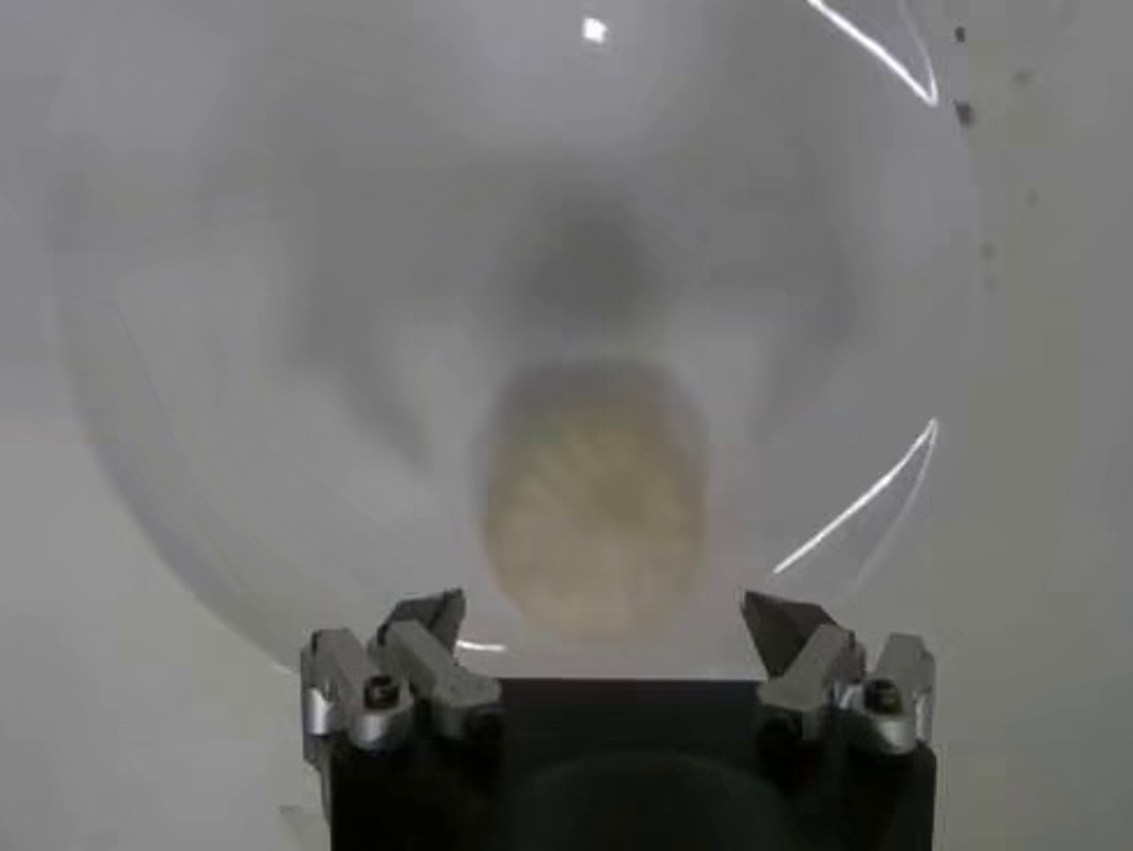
### How much jaw opening does the baozi require? Round it. Use a full sentence.
To fit around the baozi, the fingers should spread 8 centimetres.

